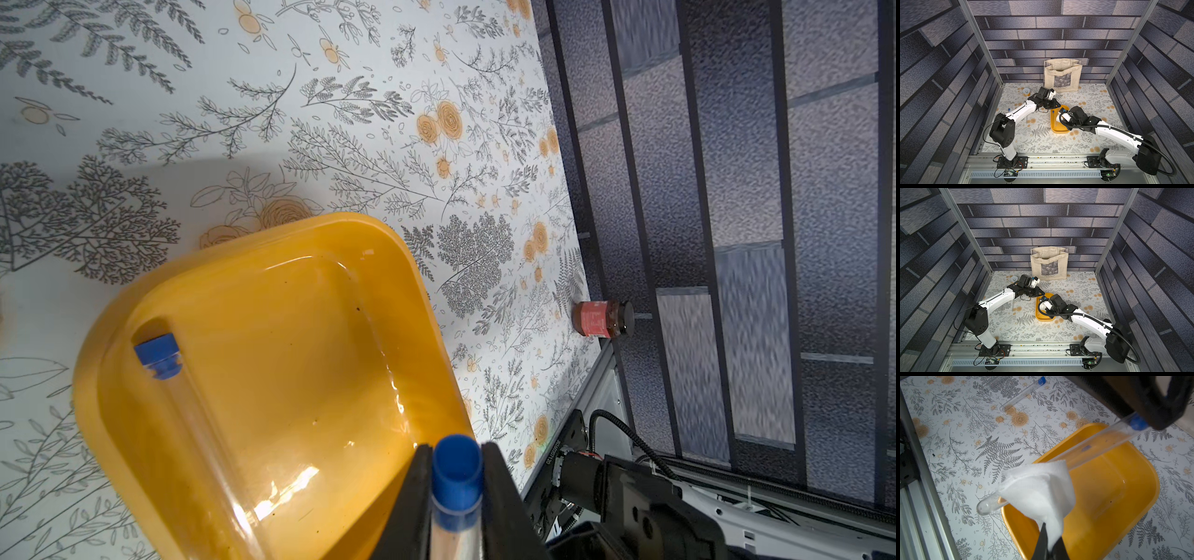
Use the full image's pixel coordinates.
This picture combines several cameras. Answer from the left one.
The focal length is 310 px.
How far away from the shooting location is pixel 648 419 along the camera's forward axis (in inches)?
27.35

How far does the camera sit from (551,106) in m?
0.539

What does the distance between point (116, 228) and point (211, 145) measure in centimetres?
6.6

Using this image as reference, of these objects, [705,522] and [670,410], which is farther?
[670,410]

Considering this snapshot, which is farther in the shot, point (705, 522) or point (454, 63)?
point (454, 63)

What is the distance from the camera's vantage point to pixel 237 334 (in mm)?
195

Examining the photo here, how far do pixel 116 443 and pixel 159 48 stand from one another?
195 mm

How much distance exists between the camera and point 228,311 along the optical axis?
19.2 centimetres

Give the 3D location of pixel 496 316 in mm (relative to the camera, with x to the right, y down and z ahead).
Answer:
(54, 44, 392)

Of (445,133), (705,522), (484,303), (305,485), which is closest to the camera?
(705,522)

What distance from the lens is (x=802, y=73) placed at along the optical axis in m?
0.396

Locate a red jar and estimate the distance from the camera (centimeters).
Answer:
(602, 317), 50.4 centimeters

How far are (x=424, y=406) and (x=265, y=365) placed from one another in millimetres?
126

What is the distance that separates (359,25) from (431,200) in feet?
0.502

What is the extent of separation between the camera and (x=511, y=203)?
1.423ft

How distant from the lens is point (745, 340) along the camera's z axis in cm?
53.0

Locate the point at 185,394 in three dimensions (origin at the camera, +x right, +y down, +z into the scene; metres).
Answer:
(-0.148, 0.060, 0.173)

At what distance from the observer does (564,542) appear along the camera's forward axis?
7.11 inches
